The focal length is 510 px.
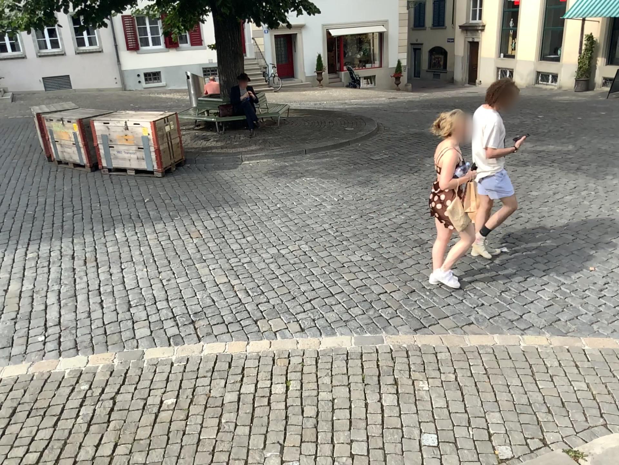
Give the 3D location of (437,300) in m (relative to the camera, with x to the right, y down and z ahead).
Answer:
(1.27, 0.64, 4.87)

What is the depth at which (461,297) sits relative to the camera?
16.1 ft

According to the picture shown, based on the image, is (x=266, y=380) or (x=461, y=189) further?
(x=461, y=189)

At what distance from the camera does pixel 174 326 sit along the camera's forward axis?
4594mm

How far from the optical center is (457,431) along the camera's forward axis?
322cm

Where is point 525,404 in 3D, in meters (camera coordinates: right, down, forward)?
(1.48, 1.15, 3.44)

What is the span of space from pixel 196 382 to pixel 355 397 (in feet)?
3.95

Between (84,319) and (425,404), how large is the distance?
3122 millimetres

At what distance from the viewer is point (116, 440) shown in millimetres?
3297

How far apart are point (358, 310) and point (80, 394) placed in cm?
241

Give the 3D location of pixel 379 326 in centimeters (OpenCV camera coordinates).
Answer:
(66, 82, 449)

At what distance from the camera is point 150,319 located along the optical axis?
4707 millimetres

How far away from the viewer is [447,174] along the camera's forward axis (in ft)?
14.4

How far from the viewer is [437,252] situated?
4.91m

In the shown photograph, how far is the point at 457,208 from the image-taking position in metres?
4.53

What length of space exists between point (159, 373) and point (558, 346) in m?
3.15

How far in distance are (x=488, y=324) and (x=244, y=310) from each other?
219cm

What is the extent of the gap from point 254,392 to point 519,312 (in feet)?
8.23

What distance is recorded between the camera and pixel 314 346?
13.9ft
